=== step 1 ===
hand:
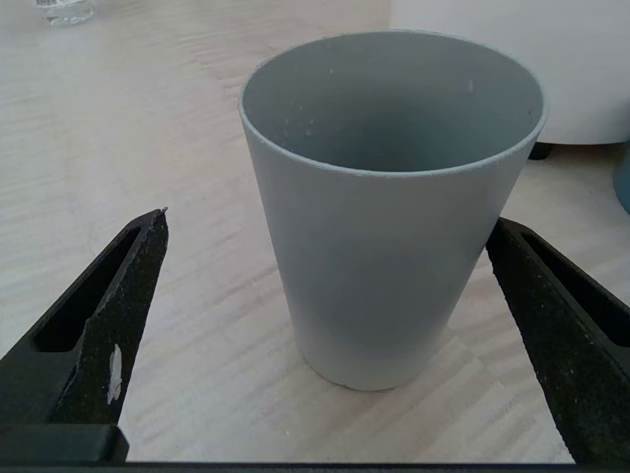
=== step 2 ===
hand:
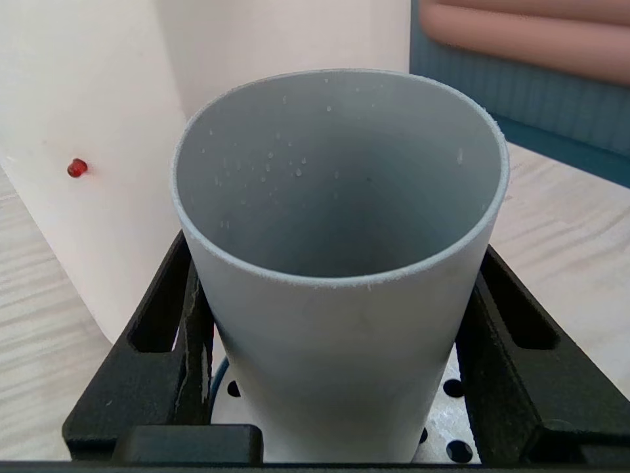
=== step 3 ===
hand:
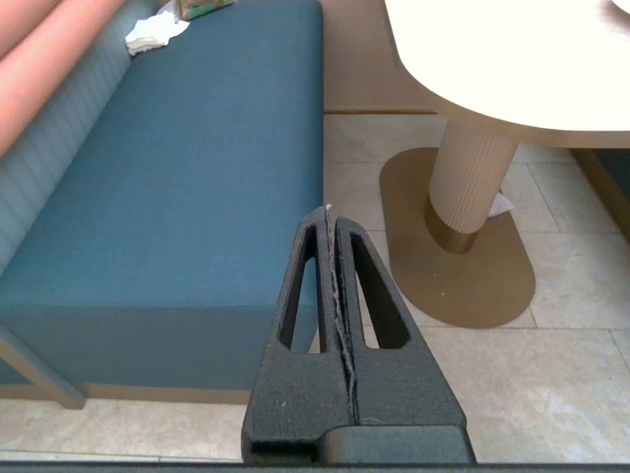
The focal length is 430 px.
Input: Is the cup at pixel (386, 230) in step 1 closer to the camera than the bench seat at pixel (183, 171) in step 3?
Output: Yes.
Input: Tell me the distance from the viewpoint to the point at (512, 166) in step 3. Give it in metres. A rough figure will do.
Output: 1.57
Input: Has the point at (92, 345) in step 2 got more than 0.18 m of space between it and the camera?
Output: Yes.
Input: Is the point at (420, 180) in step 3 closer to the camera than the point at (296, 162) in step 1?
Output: No.
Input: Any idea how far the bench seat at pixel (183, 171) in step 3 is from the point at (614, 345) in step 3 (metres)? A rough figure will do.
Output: 1.10
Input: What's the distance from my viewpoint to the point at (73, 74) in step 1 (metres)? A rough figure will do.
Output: 0.38
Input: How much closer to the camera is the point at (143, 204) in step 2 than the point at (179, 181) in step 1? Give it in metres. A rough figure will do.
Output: 0.11
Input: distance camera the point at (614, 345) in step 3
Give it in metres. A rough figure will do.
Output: 1.10
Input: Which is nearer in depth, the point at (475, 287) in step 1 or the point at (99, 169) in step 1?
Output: point at (475, 287) in step 1
